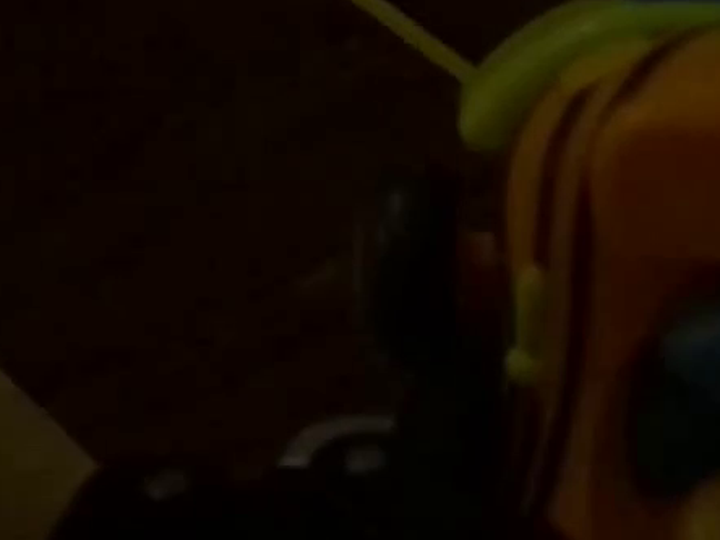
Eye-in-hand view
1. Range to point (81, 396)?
0.516 m
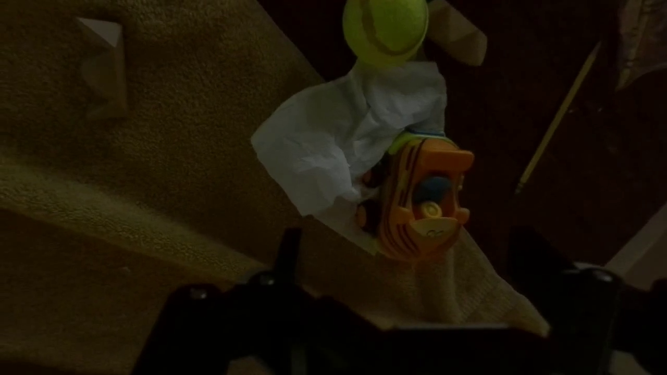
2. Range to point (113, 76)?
0.256 m
